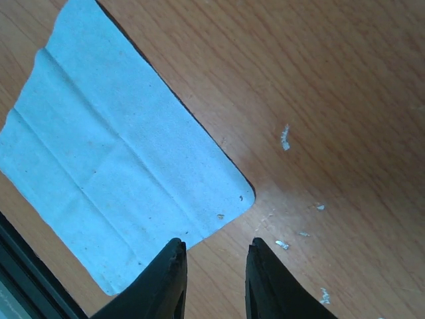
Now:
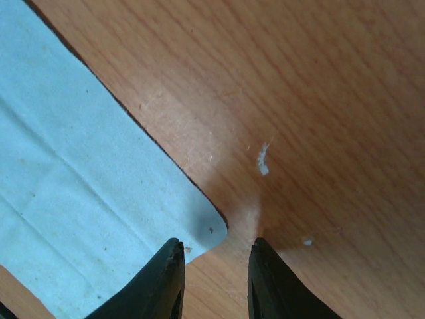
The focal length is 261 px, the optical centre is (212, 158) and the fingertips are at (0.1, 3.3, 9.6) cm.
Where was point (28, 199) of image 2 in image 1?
[90, 175]
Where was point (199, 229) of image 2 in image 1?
[231, 198]
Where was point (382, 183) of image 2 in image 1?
[379, 155]
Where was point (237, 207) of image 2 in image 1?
[263, 178]
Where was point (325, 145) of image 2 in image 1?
[333, 125]
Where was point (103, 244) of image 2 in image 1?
[149, 214]
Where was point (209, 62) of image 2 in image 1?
[246, 63]
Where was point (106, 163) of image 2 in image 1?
[159, 142]
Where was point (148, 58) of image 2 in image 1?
[200, 60]
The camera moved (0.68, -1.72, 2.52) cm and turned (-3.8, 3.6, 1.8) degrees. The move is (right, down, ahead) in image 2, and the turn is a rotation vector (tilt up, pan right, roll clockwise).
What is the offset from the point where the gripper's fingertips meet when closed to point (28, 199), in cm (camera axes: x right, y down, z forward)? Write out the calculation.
Same point in image 1: (90, 175)
Lens distortion: small
Without the rotation = (90, 175) rotated by (3.8, -3.6, -1.8) degrees = (70, 162)
Shift in x = 70 - 28 = 42 px
Pixels from centre = 70 - 212 = -142 px
Depth = (focal length * move right - pixels from centre * move ahead) / shift = (261 * 0.68 - (-142) * 2.52) / 42 = (177.48 - (-357.84)) / 42 = 535.32 / 42 = 12.7 cm
Right of the camera = (x - centre x) * depth / focal length = (28 - 212) * 12.7 / 261 = -9.0 cm
Down from the camera = (y - centre y) * depth / focal length = (199 - 158) * 12.7 / 261 = 2.0 cm
Offset = (right, down, depth) - fingertips = (-9.0, 2.0, 12.7) - (0.1, 3.3, 9.6) = (-9.1, -1.3, 3.1) cm
Between the fingers? no
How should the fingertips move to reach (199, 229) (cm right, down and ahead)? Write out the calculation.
Same point in image 1: (231, 198)
Lens distortion: small
Without the rotation = (231, 198) rotated by (3.8, -3.6, -1.8) degrees = (215, 180)
Shift in y = 180 - 229 = -49 px
Pixels from centre = 180 - 158 = 22 px
Depth = (focal length * move down - pixels from centre * move ahead) / shift = (261 * (-1.72) - 22 * 2.52) / (-49) = (-448.92 - 55.44) / (-49) = -504.36 / (-49) = 10.3 cm
Right of the camera = (x - centre x) * depth / focal length = (199 - 212) * 10.3 / 261 = -0.5 cm
Down from the camera = (y - centre y) * depth / focal length = (229 - 158) * 10.3 / 261 = 2.8 cm
Offset = (right, down, depth) - fingertips = (-0.5, 2.8, 10.3) - (0.1, 3.3, 9.6) = (-0.6, -0.5, 0.7) cm
Between the fingers? maybe
